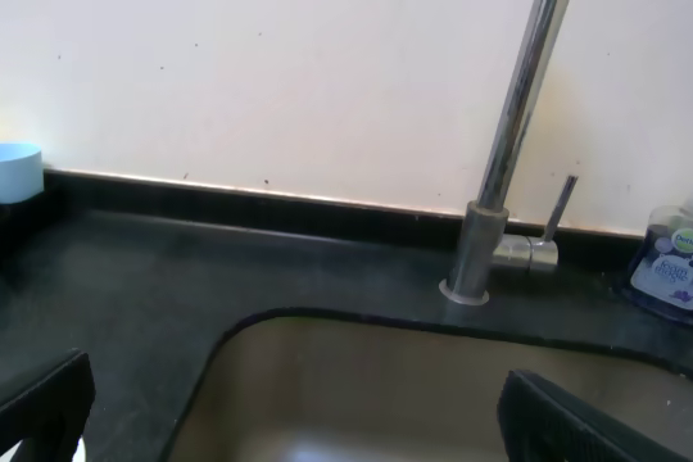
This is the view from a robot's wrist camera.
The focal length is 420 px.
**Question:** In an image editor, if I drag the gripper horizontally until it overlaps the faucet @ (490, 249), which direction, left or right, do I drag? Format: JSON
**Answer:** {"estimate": "right"}

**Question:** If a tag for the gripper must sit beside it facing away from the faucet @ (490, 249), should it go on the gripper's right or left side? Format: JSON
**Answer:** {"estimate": "left"}

